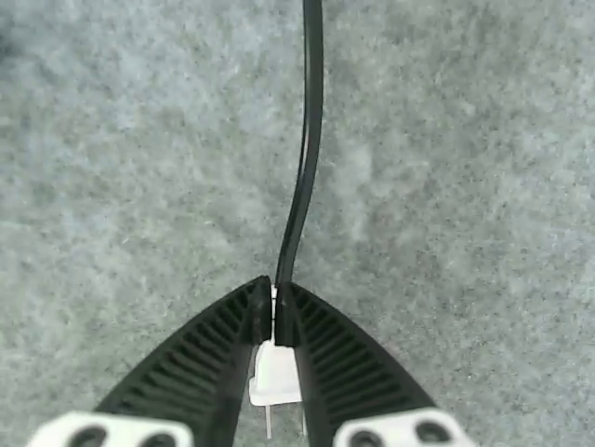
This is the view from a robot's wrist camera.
The distance between the lens and the white plug at x=276, y=373 is 5.2in.
The spot at x=153, y=302 has a depth from the camera of 5.5in.
The white plug at x=276, y=373 and the spot at x=242, y=43 are 4.1in apart.
The image puts the spot at x=152, y=375 at a depth of 3.5in.
Depth comparison of the spot at x=69, y=194 and the spot at x=362, y=341: the farther is the spot at x=69, y=194.
